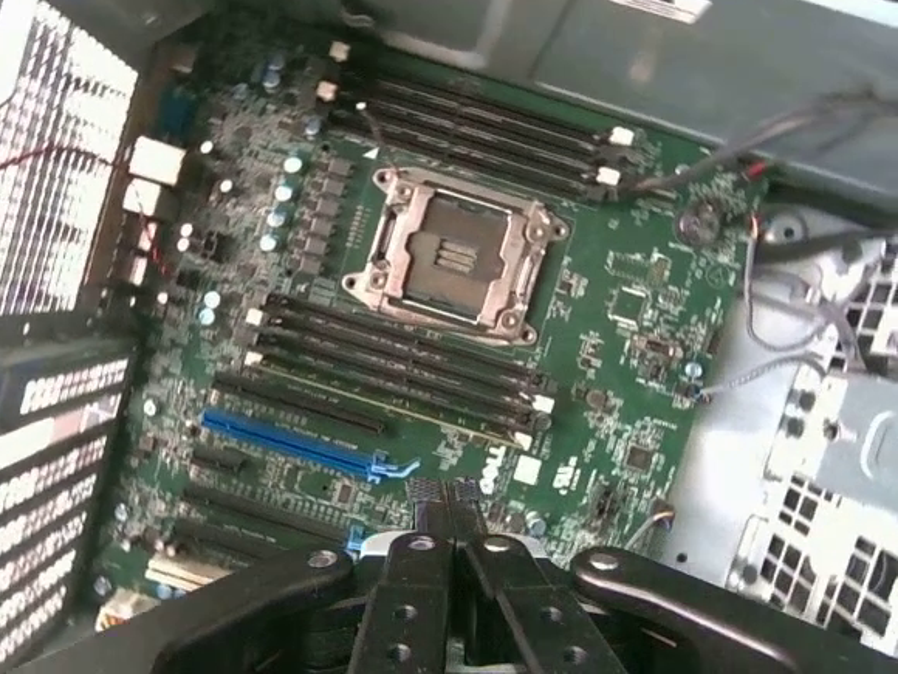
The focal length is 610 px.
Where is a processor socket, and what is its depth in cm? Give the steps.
Pixel: (459, 247)
Opposite edges: (376, 235), (534, 279)
Span in the image = sqrt((534 - 376)^2 + (279 - 235)^2) = 164 px
Real span ≈ 8.4 cm
Depth = focal length * real span / span in the image = 610 * 8.4 / 164 = 31.2 cm
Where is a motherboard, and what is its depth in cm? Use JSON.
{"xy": [407, 287], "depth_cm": 31.5}
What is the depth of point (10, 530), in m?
0.242
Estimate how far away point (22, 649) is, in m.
0.282
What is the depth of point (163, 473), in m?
0.323
